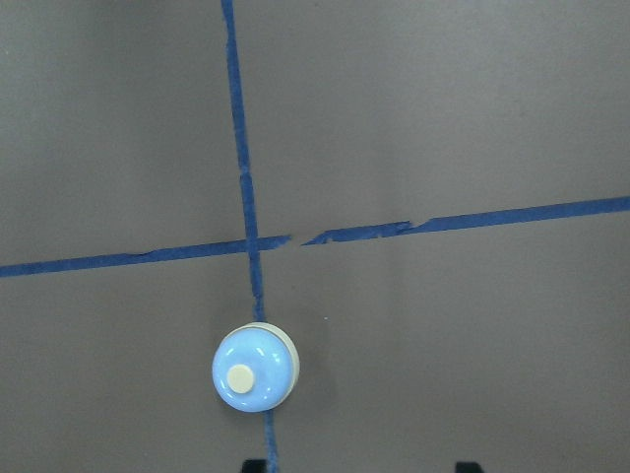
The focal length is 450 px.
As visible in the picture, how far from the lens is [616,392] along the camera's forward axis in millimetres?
312

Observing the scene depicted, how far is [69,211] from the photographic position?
1.283ft

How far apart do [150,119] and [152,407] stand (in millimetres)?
237

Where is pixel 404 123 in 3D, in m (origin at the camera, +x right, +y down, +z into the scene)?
(0.067, -0.084, 0.346)

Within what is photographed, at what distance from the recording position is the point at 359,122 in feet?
1.152

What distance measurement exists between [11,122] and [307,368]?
0.339 m

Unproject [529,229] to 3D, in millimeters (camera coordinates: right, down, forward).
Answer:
(153, -4, 327)

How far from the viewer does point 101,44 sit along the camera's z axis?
1.290ft

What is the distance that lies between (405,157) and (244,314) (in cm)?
17.5

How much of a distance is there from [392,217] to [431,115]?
82 mm

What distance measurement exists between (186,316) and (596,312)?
0.305 meters

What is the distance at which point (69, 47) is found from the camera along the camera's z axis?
399 mm

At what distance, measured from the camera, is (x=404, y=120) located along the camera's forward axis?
34.6cm

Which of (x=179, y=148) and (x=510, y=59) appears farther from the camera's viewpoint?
(x=179, y=148)

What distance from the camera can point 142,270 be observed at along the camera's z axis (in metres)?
0.377

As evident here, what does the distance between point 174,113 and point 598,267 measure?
34.4 cm

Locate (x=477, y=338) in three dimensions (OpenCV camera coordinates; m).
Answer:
(0.117, 0.075, 0.329)

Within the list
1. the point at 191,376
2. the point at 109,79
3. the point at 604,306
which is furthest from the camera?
the point at 109,79

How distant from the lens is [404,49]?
34.8 centimetres

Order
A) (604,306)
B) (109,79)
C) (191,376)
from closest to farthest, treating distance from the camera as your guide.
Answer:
(604,306), (191,376), (109,79)

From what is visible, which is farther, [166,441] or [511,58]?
[166,441]

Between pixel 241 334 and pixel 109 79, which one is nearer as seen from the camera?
pixel 241 334

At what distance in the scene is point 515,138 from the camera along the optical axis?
0.332 m
